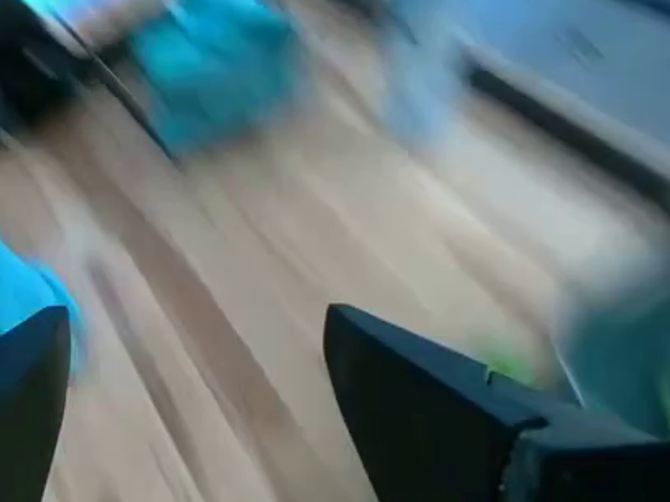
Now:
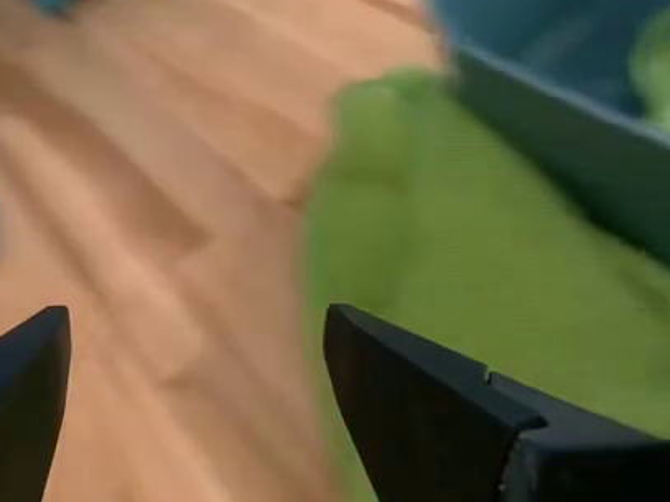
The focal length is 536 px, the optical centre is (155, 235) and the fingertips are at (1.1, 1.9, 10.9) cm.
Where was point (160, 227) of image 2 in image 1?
[247, 390]
